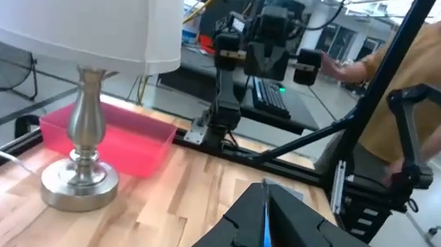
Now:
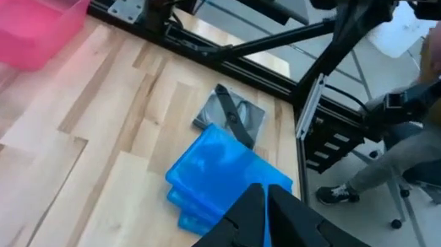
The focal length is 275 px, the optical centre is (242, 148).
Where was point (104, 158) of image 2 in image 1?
[199, 229]
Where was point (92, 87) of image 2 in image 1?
[182, 185]
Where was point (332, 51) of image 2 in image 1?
[344, 142]
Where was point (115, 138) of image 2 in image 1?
[203, 217]
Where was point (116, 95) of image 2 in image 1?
[198, 190]
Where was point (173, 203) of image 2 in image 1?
out of view
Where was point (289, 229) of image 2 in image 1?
on the gripper
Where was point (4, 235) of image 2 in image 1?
out of view
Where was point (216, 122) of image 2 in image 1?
hidden
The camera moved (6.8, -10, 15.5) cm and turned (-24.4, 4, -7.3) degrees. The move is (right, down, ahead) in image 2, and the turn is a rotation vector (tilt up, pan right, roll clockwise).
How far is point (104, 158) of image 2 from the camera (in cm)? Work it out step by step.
Same point in image 1: (199, 229)
Lens distortion: small
Without the rotation = (199, 229) rotated by (24.4, -4, 7.3) degrees = (178, 103)
Disparity in x = 178 - 104 = 74 px
Pixels from centre = 178 - 242 = -64 px
Depth = (focal length · move right - pixels from centre · move ahead) / disparity = (275 · 6.8 - (-64) · 15.5) / 74 = (1870 - (-992)) / 74 = 2862 / 74 = 38.7 cm
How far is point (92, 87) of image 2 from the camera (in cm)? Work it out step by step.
Same point in image 1: (182, 185)
Lens distortion: small
Without the rotation = (182, 185) rotated by (24.4, -4, 7.3) degrees = (162, 55)
Disparity in x = 162 - 92 = 70 px
Pixels from centre = 162 - 242 = -80 px
Depth = (focal length · move right - pixels from centre · move ahead) / disparity = (275 · 6.8 - (-80) · 15.5) / 70 = (1870 - (-1240)) / 70 = 3110 / 70 = 44.4 cm
